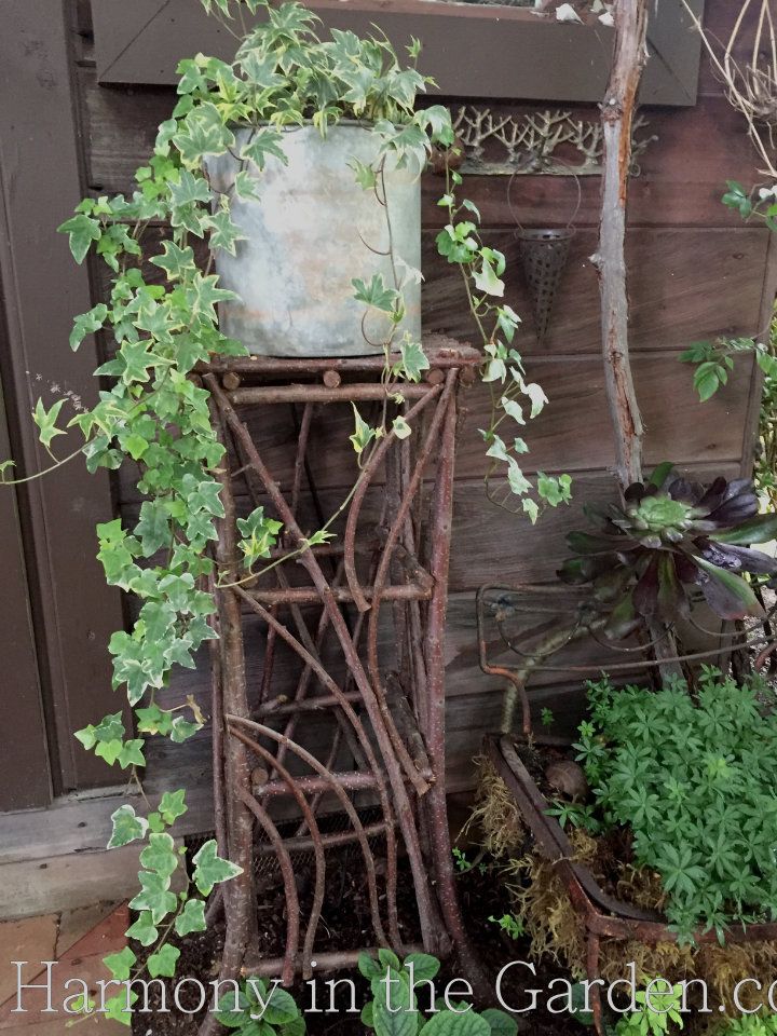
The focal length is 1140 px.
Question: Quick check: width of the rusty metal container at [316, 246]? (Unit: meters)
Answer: 0.265 m

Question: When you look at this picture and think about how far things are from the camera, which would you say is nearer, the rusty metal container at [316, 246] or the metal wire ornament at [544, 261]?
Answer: The rusty metal container

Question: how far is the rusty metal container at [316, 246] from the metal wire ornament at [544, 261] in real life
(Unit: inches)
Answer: 17.5 in

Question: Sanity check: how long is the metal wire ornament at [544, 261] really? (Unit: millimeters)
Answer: 248 mm

